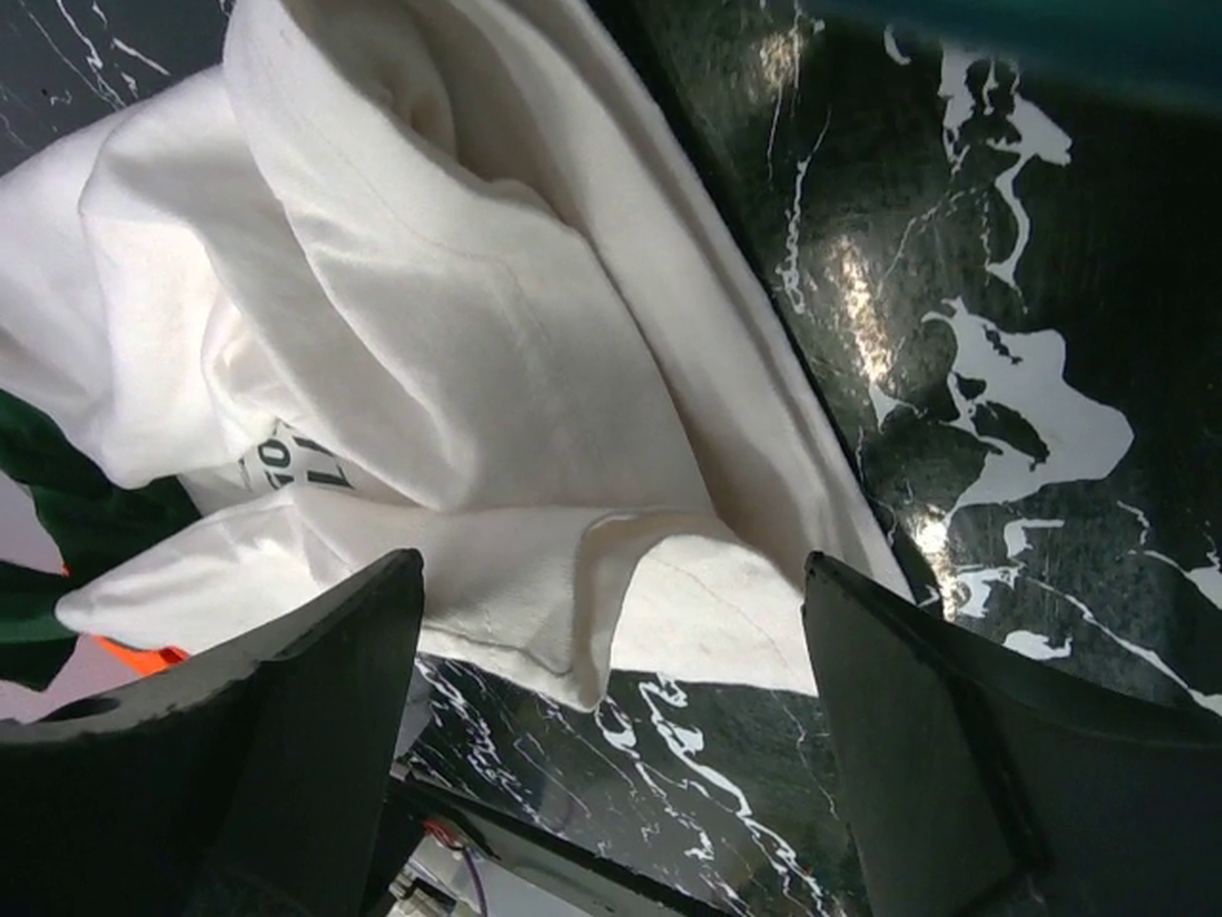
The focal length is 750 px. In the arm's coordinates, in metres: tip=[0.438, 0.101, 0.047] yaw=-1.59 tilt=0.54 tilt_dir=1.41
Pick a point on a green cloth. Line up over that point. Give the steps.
Green cloth: pixel (100, 524)
Spot straight below the gripper: (609, 564)
Gap right in the image ≈ -0.355 m
Gap up in the image ≈ -0.207 m, after correcting for the viewing angle (in raw pixels, the point is above the landing spot)
Image right, in the arm's axes = (cos(yaw), sin(yaw)) = (cos(-1.59), sin(-1.59)) = (-0.019, -1.000)
Image up, in the arm's axes = (-sin(yaw), cos(yaw)) = (1.000, -0.019)
Move = gap right × image right + gap up × image up = -0.355 × (-0.019, -1.000) + (-0.207) × (1.000, -0.019) = (-0.200, 0.359) m
New position = tip + move = (0.438, 0.101) + (-0.200, 0.359) = (0.238, 0.460) m
Length of the move = √((-0.200)² + 0.359²) = 0.411 m
Lined up before moving (within 0.02 m)? 0.411 ≥ 0.02, so no
